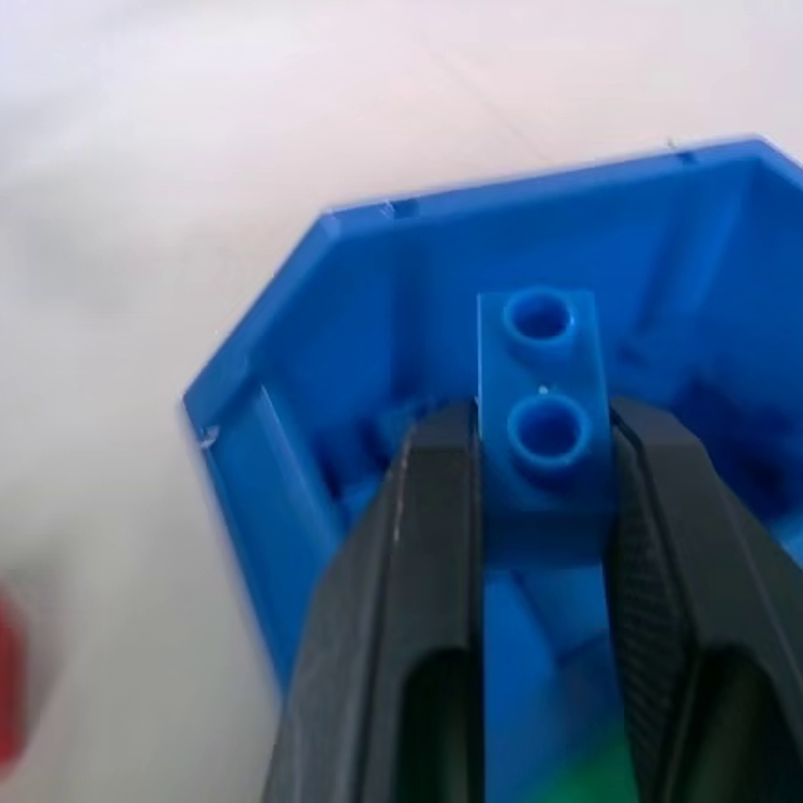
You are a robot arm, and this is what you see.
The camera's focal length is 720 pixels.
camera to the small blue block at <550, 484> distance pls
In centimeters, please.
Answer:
Roughly 7.9 cm.
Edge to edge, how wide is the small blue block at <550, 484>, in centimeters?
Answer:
About 1.5 cm.
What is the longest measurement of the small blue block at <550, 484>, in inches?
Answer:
About 1.4 in, I think.
